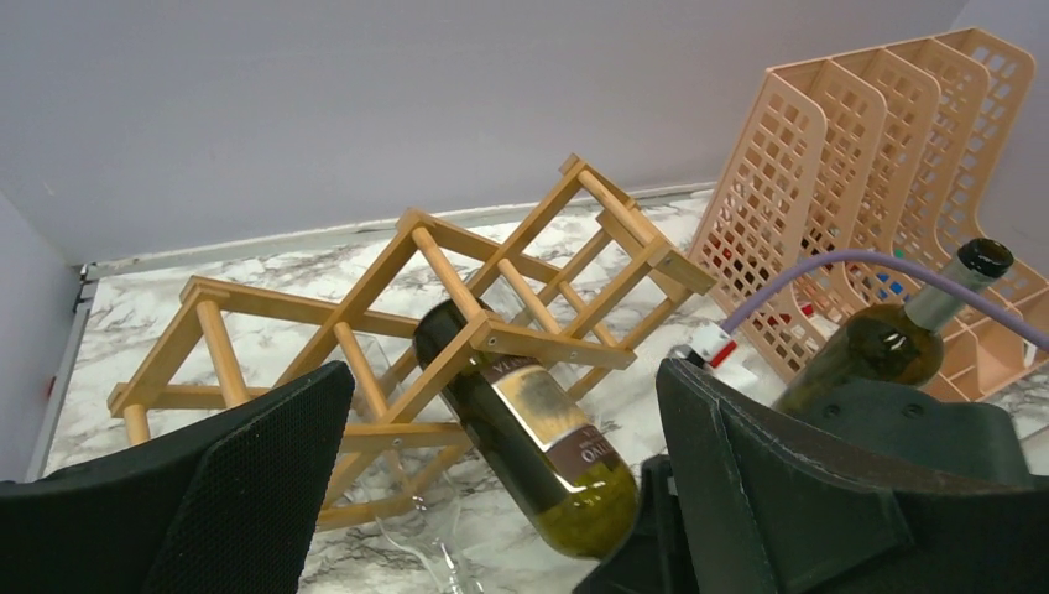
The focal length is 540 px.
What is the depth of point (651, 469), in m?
0.29
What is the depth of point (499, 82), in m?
0.63
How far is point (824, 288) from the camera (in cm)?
62.9
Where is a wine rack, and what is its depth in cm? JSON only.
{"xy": [427, 235], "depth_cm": 39.6}
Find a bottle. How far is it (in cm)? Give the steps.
Pixel: (558, 467)
Opposite edges: (504, 484), (587, 419)
Size in the image = √((587 − 504)² + (484 − 419)²) = 105 px
Actual size ≈ 7.1 cm
Depth = focal length × actual size ÷ size in the image = 540 × 7.1 ÷ 105 = 36.5 cm
